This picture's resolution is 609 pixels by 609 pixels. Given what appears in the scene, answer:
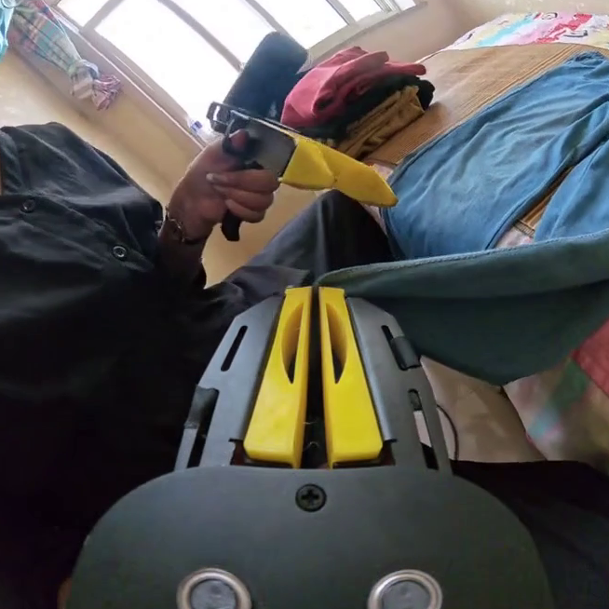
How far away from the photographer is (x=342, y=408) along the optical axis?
2.72 inches

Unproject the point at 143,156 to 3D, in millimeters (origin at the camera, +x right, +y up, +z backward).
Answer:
(-1006, 903, -1283)

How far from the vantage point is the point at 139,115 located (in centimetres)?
111.8

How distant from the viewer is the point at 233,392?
0.072 meters

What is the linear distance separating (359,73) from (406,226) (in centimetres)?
38.3

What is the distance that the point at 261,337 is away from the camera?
0.296ft

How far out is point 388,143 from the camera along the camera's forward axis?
525 mm

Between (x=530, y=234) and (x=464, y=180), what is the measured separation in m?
0.139

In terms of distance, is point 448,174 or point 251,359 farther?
point 448,174

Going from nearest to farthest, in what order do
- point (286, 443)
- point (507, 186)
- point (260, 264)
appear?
point (286, 443) < point (507, 186) < point (260, 264)

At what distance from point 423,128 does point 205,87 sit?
1.553 meters

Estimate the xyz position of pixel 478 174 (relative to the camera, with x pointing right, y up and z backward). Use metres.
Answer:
(0.248, 0.184, -0.294)

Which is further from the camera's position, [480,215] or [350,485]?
[480,215]

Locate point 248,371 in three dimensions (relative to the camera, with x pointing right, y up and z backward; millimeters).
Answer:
(-18, -21, -78)

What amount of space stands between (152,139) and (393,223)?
1.594m

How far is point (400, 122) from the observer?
0.519 m

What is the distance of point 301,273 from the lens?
0.440m

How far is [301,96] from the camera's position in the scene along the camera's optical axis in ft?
1.684

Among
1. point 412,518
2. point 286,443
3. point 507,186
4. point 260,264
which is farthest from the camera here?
point 260,264

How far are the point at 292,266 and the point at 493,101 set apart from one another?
0.565 m

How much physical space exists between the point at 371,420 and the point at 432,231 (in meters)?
0.346

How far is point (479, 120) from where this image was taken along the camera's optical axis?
0.341m

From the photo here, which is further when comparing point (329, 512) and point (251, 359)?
point (251, 359)
